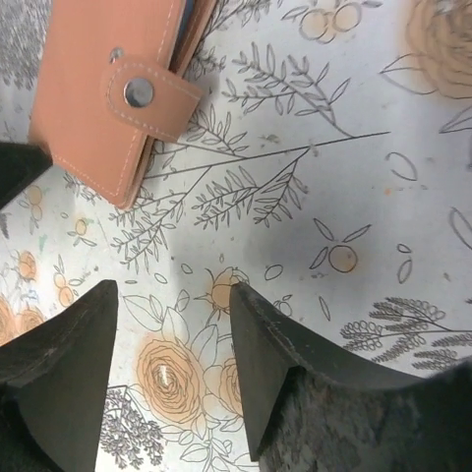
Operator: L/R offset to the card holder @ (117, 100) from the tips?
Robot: 0.018 m to the left
